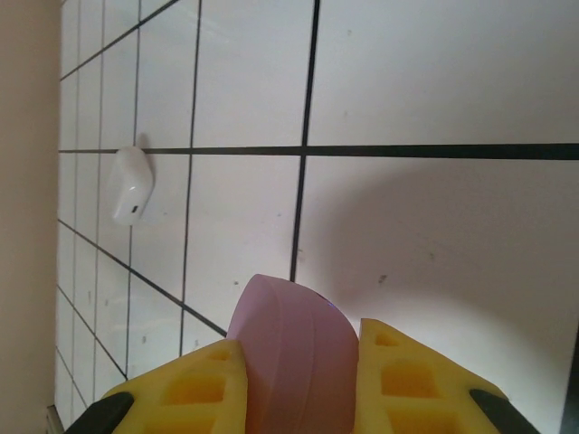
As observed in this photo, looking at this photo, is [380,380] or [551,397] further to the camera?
[551,397]

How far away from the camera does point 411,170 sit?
0.115 meters

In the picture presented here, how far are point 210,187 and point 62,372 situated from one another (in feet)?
1.619

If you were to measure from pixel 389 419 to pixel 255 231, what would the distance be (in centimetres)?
12.7

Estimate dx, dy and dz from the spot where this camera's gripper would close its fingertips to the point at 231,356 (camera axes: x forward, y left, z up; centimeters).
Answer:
(-1.7, 1.4, 0.5)

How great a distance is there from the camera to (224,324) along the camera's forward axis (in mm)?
197

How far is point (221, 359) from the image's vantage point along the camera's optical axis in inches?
2.96

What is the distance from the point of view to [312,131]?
146 millimetres

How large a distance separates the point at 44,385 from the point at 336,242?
693 millimetres

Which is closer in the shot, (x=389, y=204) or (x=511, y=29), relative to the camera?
(x=511, y=29)

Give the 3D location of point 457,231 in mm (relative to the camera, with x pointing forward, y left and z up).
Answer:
(105, -49, -3)

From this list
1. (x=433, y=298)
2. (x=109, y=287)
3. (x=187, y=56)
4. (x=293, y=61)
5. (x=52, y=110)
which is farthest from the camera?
(x=52, y=110)

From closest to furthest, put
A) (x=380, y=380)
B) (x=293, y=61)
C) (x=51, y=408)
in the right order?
(x=380, y=380), (x=293, y=61), (x=51, y=408)

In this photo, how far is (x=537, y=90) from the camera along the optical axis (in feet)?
0.293

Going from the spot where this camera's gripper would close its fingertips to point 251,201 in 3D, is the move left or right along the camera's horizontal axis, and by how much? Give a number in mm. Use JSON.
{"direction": "left", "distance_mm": 21}

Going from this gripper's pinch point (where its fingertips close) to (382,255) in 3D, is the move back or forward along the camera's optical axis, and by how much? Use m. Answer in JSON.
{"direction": "forward", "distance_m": 0.030}

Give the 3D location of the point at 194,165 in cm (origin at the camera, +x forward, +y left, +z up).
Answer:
(21.9, 5.8, 3.4)

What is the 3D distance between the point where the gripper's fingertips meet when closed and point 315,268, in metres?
0.056

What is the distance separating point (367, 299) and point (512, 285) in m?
0.047

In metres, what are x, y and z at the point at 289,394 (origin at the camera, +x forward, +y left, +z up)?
(0.065, 0.000, -0.032)

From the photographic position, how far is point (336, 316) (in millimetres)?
83

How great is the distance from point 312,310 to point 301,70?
109 mm

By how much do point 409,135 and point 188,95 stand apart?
15.8 cm

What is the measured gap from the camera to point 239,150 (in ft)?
0.606

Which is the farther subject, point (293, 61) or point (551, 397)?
point (293, 61)

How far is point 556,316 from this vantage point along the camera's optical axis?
0.286ft

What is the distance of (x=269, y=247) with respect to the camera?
0.168 meters
